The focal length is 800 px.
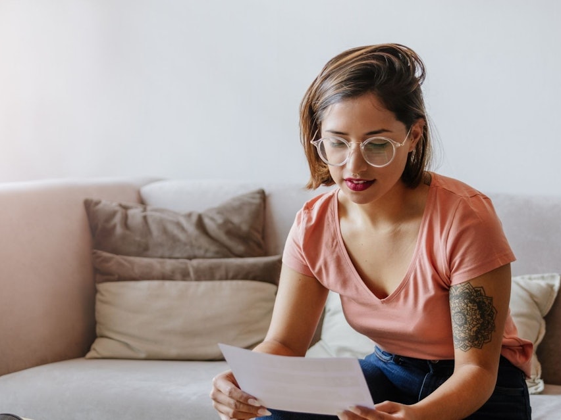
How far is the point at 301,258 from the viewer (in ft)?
5.00

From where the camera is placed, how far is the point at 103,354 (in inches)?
86.3

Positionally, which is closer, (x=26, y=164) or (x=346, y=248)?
(x=346, y=248)

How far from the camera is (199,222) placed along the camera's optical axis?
2.34m

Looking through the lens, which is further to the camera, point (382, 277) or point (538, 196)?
point (538, 196)

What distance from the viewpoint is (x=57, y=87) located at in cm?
305

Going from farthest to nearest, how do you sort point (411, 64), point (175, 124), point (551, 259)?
point (175, 124) > point (551, 259) > point (411, 64)

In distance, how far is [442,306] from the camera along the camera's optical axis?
54.3 inches

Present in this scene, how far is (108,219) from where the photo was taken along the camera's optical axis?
2.35 meters

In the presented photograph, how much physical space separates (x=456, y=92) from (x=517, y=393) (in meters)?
1.24

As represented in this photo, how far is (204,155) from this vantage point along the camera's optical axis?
284 centimetres

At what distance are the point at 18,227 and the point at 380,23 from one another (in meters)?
1.25

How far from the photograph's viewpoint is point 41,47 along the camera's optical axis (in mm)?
3059

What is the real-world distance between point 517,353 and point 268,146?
4.80ft

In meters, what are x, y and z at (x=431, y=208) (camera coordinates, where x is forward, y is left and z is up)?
(1.41, -0.27, 0.00)

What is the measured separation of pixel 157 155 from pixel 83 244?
2.12 feet

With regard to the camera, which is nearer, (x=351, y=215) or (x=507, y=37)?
(x=351, y=215)

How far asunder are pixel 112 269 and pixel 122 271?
0.10 ft

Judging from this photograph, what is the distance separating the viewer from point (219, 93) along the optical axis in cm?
279

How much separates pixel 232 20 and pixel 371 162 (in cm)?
155

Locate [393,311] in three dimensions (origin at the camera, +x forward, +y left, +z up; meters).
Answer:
(1.41, -0.20, -0.18)

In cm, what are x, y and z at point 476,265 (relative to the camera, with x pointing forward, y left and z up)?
(130, -32, -9)

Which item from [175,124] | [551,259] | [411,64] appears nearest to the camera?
[411,64]
